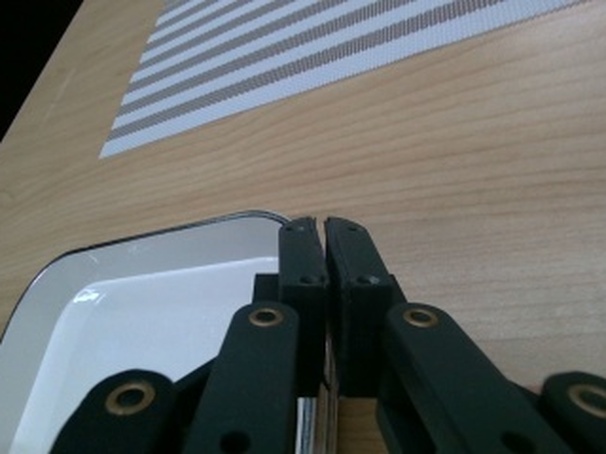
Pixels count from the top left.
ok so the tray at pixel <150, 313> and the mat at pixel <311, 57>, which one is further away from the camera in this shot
the mat
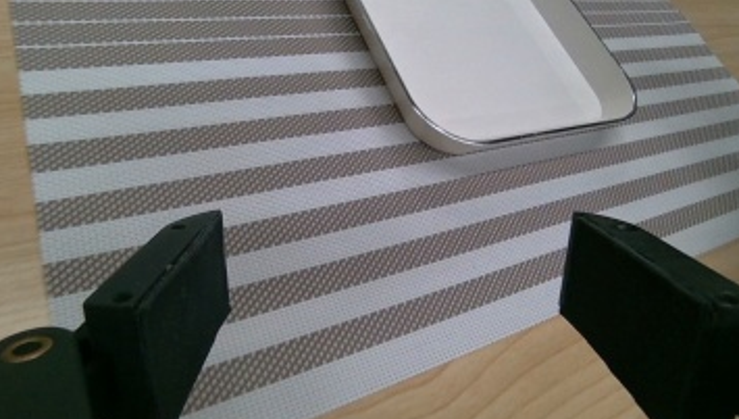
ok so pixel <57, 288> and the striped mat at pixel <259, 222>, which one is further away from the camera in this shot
the striped mat at pixel <259, 222>
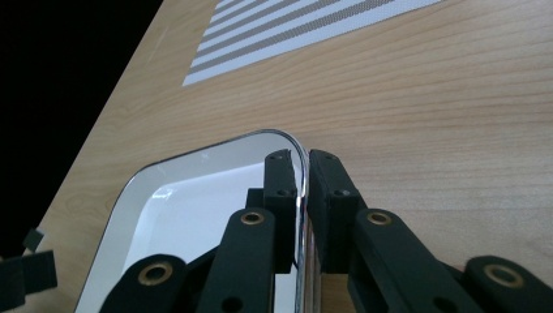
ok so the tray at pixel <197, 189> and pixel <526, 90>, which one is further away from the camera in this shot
the tray at pixel <197, 189>
